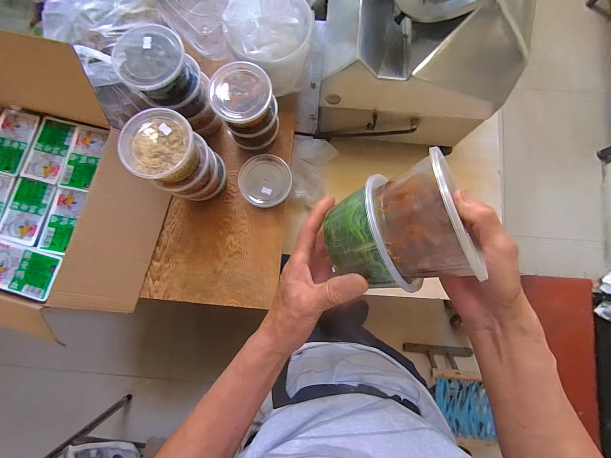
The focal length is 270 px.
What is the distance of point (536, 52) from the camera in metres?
1.51

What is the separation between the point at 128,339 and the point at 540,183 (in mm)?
2436

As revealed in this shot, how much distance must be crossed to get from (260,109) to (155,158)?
19.6 cm

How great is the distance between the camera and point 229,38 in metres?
0.53

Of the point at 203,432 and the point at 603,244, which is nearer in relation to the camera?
the point at 203,432

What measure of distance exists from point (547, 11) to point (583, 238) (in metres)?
1.24

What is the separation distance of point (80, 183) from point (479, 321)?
76.5 cm

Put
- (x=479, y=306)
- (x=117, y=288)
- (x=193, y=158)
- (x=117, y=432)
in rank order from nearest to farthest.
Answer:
1. (x=479, y=306)
2. (x=193, y=158)
3. (x=117, y=288)
4. (x=117, y=432)

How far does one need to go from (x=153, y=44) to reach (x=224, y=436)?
564 mm

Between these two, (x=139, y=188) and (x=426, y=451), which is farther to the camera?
(x=139, y=188)

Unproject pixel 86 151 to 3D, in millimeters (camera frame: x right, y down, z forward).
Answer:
(-486, -172, 597)

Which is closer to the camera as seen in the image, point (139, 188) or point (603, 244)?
point (139, 188)

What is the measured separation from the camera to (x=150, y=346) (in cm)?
144.5

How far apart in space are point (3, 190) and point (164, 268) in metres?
0.38

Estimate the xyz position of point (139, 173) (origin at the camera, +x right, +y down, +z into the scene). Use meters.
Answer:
(-0.253, -0.085, 0.409)

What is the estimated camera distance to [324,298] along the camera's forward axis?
245mm

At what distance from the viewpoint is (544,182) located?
4.765 feet

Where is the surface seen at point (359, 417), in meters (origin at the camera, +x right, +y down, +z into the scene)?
(0.056, 0.194, 0.277)

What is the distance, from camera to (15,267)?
0.54 metres

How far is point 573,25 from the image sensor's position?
58.07 inches

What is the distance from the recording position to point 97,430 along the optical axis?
3.778ft

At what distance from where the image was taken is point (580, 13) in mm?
1476

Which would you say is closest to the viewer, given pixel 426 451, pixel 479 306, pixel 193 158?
pixel 426 451
